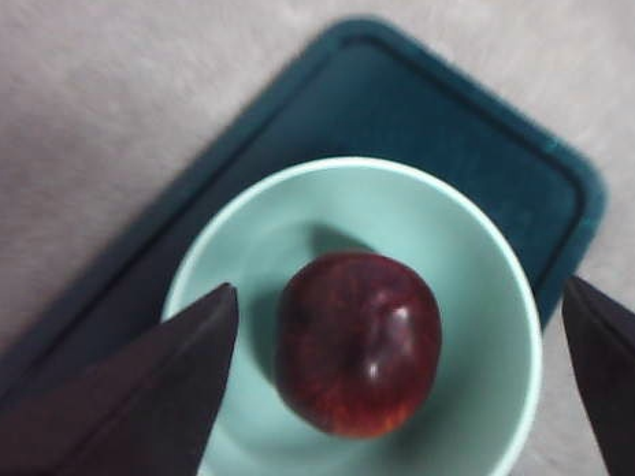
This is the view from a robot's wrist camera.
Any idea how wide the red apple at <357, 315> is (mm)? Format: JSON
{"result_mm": 55}
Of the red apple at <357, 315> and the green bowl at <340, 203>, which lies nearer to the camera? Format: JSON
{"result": "red apple"}
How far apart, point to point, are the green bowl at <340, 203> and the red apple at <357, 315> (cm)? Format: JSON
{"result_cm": 5.6}
